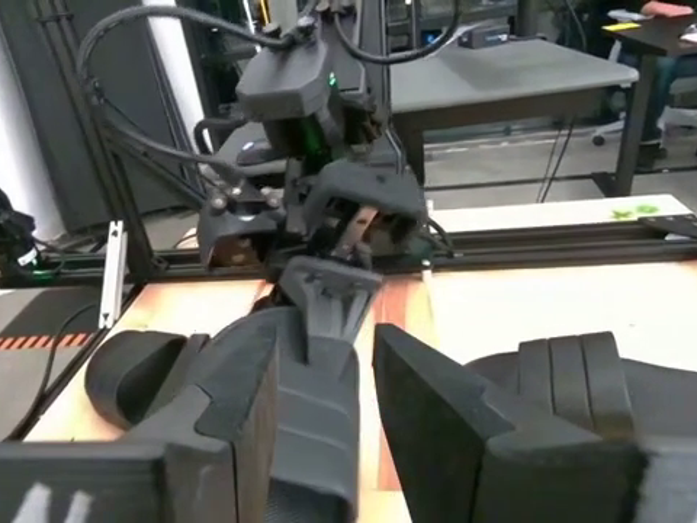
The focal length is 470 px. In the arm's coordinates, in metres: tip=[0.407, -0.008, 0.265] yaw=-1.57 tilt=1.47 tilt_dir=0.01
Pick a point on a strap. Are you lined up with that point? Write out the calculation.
Strap: pixel (572, 376)
Spot straight below the gripper: below the picture
Error right in the picture ≈ 0.183 m
Error up in the picture ≈ 0.195 m
Picture right, in the arm's axes = (cos(yaw), sin(yaw)) = (cos(-1.57), sin(-1.57)) = (0.001, -1.000)
Picture up, in the arm's axes = (-sin(yaw), cos(yaw)) = (1.000, 0.001)
Move = error right × picture right + error up × picture up = 0.183 × (0.001, -1.000) + 0.195 × (1.000, 0.001) = (0.195, -0.183) m
Goal = tip + move = (0.407, -0.008) + (0.195, -0.183) = (0.602, -0.191) m
Distance to move = √(0.195² + (-0.183)²) = 0.267 m
Lined up (within 0.02 m)? 0.267 ≥ 0.02, so no
